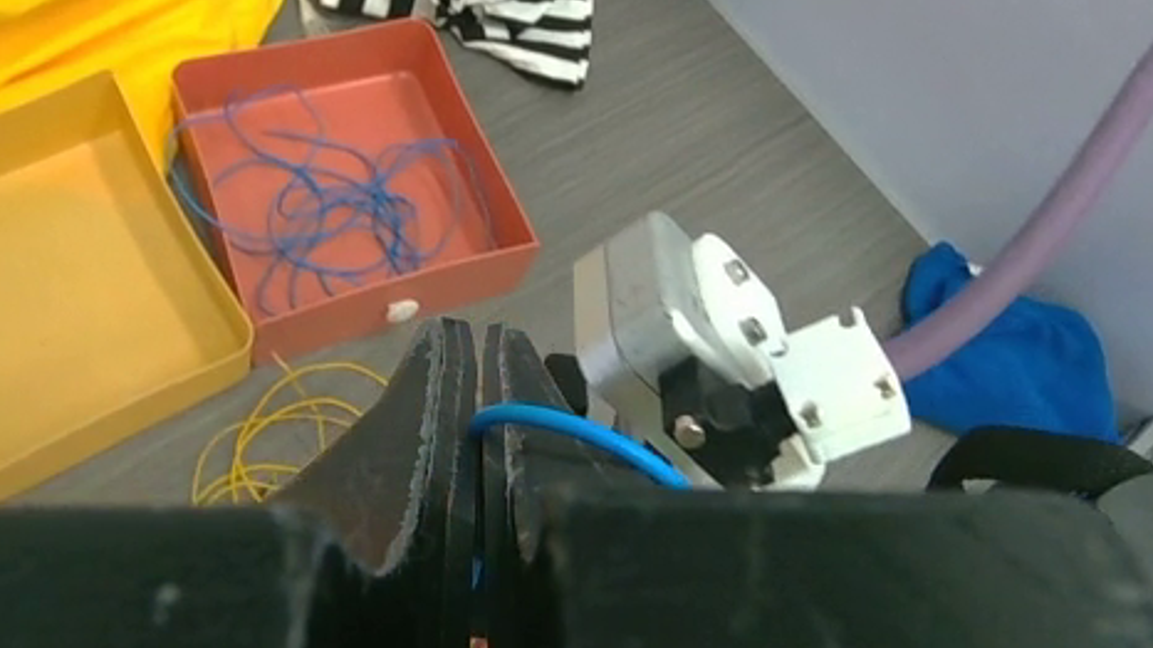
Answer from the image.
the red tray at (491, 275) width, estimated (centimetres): 18.7
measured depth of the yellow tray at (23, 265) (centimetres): 58.6
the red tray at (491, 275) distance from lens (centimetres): 62.0
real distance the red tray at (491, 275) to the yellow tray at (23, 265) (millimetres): 285
